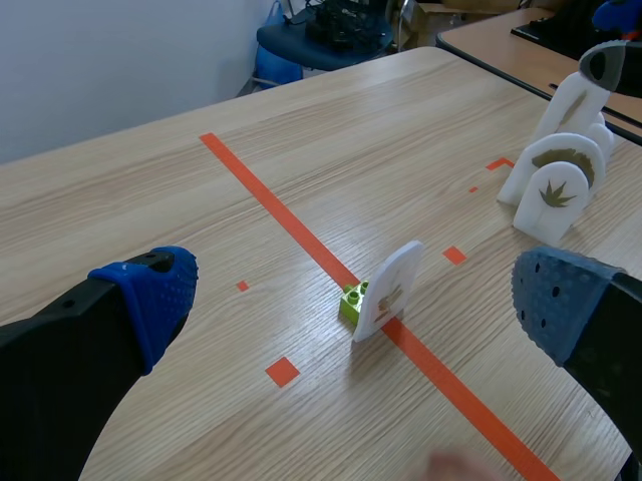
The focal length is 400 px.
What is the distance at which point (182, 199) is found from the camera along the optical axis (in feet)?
1.405

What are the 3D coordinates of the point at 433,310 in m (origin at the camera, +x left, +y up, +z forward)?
(-0.101, -0.057, 0.364)

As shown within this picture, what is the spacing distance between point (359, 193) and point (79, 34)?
925mm

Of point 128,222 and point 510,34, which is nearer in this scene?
point 128,222

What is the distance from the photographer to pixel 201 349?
1.043 ft

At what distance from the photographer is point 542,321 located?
0.099 metres

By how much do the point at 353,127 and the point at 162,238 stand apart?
30.5 centimetres

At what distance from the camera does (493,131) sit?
1.906 feet

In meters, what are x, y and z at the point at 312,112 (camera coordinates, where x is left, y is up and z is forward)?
(0.017, 0.197, 0.570)

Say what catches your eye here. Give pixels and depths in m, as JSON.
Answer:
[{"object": "green block", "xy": [349, 299], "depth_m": 0.341}]

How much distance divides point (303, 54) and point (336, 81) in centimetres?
91.7

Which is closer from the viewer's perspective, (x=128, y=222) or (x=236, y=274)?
(x=236, y=274)

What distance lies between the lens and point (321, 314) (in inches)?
13.76

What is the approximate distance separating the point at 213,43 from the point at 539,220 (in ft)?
4.619

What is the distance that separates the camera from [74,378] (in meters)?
0.072

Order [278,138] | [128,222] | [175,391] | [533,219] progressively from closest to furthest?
[175,391], [128,222], [533,219], [278,138]

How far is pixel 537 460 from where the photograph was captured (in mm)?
284

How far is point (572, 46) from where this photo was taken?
2.700ft
